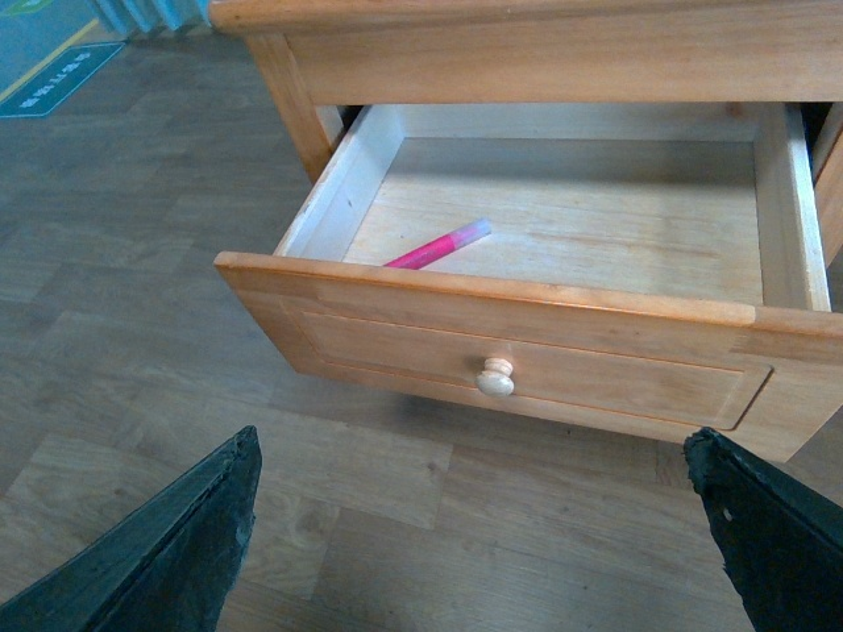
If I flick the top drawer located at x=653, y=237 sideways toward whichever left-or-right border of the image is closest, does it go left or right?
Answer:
right
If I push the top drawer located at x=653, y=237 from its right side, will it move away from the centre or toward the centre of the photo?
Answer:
toward the centre
